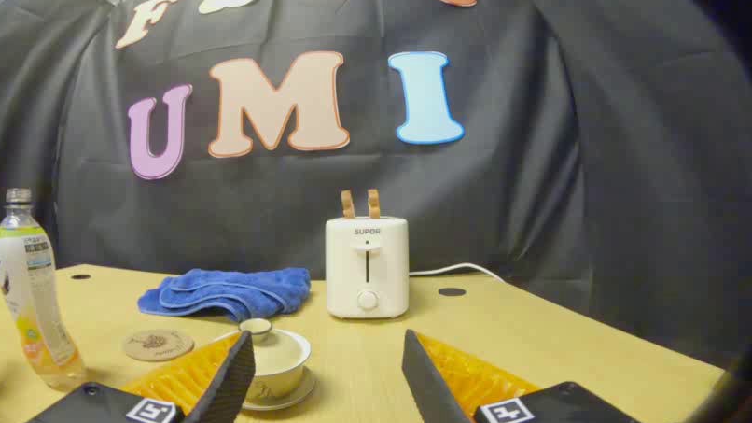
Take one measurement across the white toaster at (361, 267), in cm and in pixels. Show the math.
Actual span ≈ 13.2 cm
Endpoints: (326, 267), (408, 267)
Span in the image = 408 - 326 = 82 px
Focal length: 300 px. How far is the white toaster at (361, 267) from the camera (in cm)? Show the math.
Depth = focal length * actual span / span in the image = 300 * 13.2 / 82 = 48.3 cm
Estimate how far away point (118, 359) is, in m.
0.261
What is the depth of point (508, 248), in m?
0.731
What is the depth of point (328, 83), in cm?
78.0
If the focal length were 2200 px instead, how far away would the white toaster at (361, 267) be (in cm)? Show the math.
Depth = focal length * actual span / span in the image = 2200 * 13.2 / 82 = 354.1 cm
